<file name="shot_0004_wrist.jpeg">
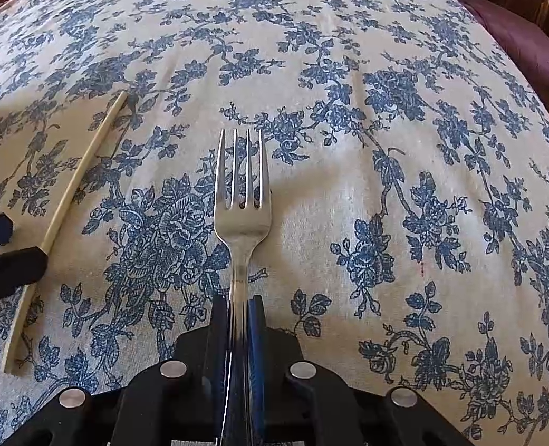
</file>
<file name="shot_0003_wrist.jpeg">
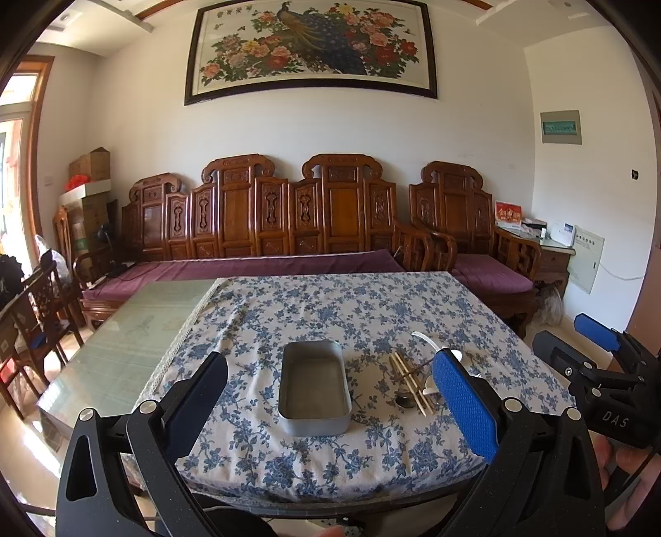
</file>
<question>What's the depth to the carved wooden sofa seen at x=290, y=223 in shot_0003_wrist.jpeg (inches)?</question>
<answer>about 62.6 in</answer>
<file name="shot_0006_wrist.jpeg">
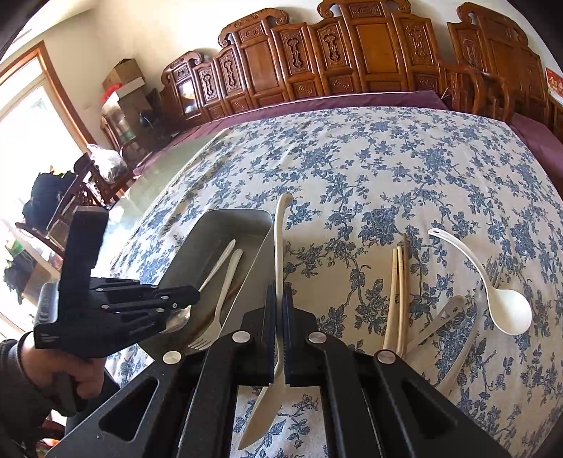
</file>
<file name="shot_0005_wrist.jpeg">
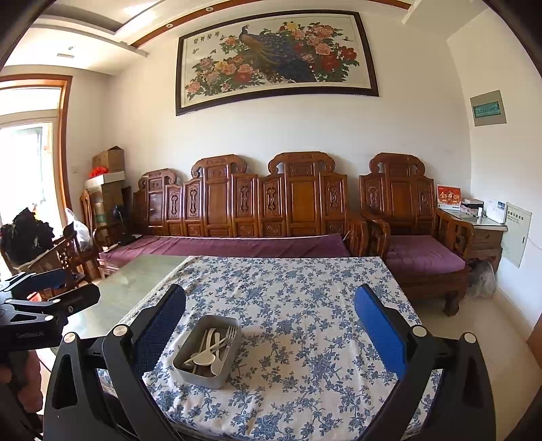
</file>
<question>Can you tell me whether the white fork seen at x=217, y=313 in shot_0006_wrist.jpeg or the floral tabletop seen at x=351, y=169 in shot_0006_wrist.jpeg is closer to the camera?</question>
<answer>the white fork</answer>
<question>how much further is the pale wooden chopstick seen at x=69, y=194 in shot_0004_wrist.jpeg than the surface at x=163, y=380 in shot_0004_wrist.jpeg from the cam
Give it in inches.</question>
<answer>about 3.5 in</answer>
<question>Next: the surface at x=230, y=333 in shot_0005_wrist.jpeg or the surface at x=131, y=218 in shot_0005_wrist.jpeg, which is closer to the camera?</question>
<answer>the surface at x=230, y=333 in shot_0005_wrist.jpeg</answer>
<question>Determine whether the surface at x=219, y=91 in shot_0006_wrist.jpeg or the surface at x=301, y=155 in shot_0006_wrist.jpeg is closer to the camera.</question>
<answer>the surface at x=301, y=155 in shot_0006_wrist.jpeg</answer>
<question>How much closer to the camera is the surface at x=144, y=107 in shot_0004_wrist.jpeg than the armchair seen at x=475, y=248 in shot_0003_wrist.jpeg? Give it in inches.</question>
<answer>57.4 in</answer>
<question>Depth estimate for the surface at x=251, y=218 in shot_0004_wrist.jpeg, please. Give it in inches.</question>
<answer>about 5.9 in</answer>
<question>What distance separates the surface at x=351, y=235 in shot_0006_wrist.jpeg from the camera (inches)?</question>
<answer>about 10.5 in</answer>
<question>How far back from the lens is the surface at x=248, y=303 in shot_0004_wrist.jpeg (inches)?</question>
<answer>about 5.0 in</answer>
